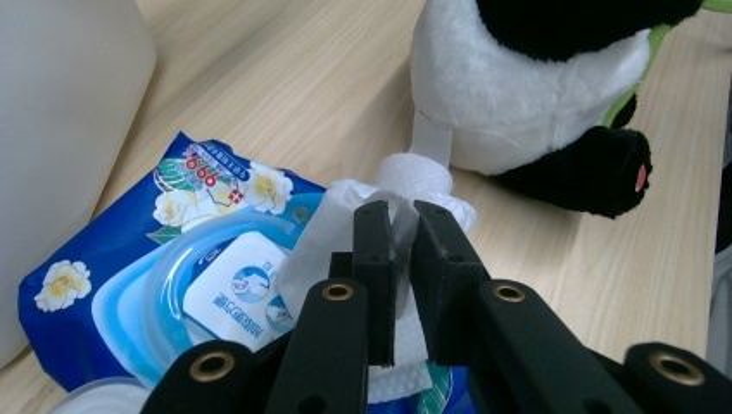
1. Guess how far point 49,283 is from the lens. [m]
around 0.149 m
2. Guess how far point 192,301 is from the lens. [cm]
around 14.3 cm
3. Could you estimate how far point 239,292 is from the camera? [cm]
around 14.7 cm
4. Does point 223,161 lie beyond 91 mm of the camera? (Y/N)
Y
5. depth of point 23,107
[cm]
around 16.3 cm
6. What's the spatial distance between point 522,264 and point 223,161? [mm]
around 176 mm
